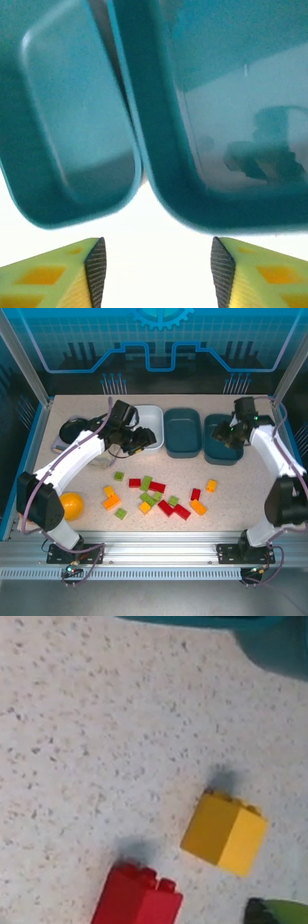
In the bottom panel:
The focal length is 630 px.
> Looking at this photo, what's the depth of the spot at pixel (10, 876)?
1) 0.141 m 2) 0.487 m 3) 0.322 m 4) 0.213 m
3
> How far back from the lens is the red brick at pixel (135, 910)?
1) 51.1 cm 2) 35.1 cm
2
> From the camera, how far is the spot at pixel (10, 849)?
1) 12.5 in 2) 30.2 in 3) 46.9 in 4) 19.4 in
1
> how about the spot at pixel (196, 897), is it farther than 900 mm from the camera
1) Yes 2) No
2
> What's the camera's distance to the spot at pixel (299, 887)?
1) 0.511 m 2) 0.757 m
1
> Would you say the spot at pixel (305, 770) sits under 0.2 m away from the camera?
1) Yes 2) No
2
